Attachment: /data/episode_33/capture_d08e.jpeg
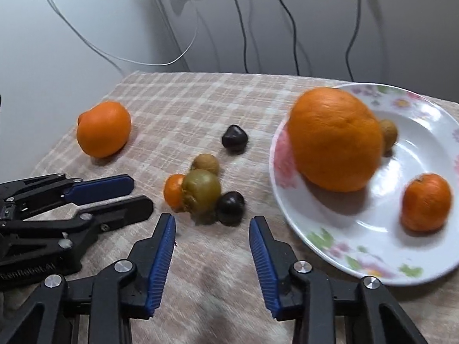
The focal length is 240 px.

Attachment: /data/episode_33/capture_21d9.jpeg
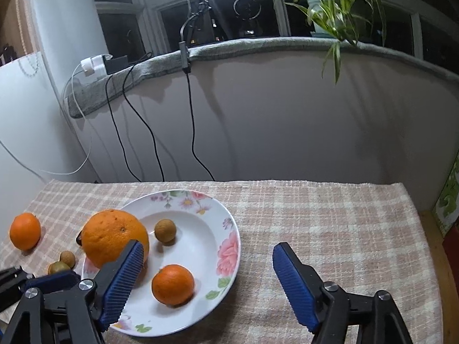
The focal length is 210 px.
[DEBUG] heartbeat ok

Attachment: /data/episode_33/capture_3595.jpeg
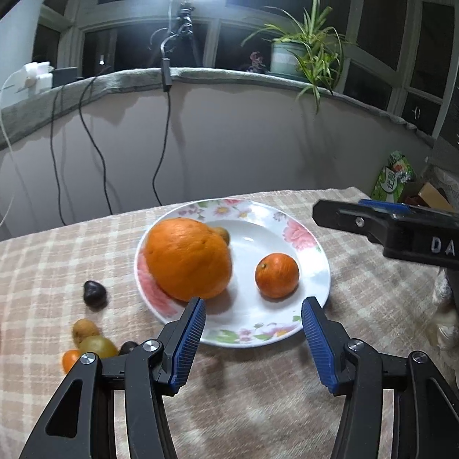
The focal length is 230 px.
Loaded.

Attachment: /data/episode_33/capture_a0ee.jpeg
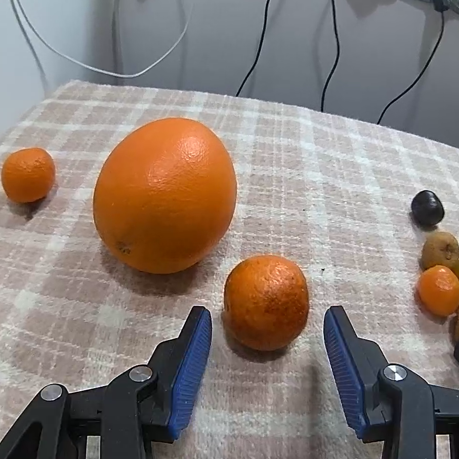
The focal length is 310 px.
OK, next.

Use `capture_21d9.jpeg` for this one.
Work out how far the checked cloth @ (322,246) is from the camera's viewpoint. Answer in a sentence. The checked cloth @ (322,246) sits 189mm from the camera.
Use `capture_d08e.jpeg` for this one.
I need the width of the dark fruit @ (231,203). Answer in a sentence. The breadth of the dark fruit @ (231,203) is about 22mm.
